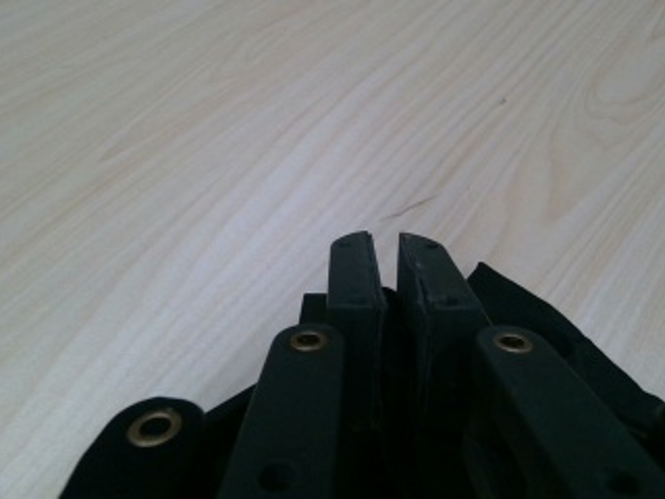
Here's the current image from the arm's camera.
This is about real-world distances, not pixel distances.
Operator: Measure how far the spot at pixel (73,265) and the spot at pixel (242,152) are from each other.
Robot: 9.3 centimeters
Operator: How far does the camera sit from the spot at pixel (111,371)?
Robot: 18.0 centimeters
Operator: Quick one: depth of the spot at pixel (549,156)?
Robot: 22.7 centimeters
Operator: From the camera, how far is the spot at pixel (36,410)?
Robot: 17.4 centimeters
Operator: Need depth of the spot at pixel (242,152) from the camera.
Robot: 23.1 centimeters
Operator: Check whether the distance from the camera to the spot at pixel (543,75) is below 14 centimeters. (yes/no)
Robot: no
